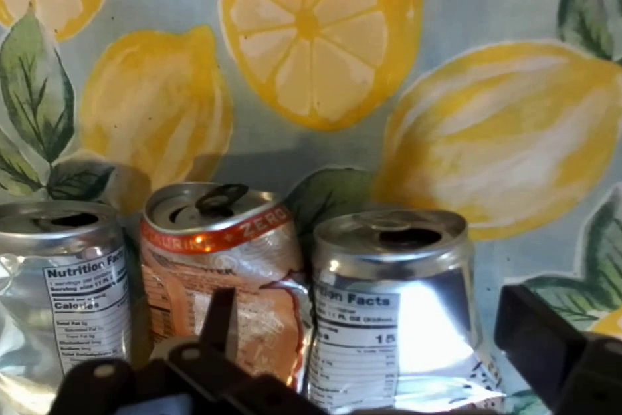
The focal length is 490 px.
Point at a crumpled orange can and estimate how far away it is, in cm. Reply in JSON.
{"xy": [256, 286], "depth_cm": 17.8}
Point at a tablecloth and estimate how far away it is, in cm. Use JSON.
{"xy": [309, 67], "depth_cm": 19.3}
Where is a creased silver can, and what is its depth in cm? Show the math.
Position in the image: (403, 313)
Opposite edges: (315, 311), (474, 307)
Apparent size = √((474 - 315)² + (311 - 307)²) = 159 px
Real size ≈ 5.5 cm
Distance = focal length · real size / apparent size = 490 · 5.5 / 159 = 16.9 cm
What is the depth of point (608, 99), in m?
0.172
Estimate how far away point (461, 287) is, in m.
0.162
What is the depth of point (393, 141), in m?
0.194
